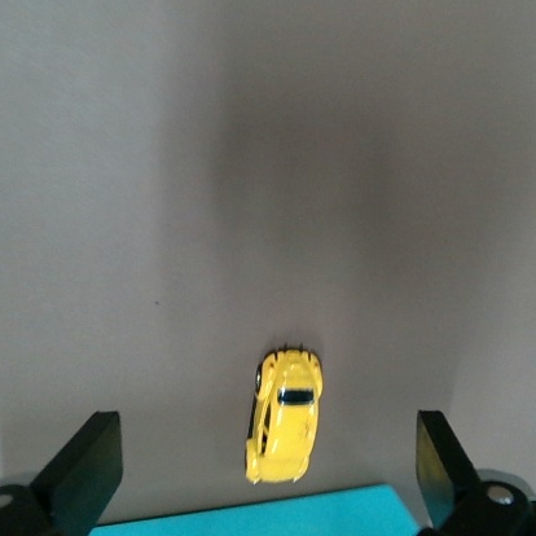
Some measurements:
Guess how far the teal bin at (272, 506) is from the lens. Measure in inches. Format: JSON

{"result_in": 15.4}

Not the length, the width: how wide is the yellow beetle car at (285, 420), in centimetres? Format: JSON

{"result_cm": 4.6}

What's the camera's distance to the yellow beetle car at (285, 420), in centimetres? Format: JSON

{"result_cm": 34.1}

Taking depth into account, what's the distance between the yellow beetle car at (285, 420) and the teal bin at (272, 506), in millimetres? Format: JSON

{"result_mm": 101}

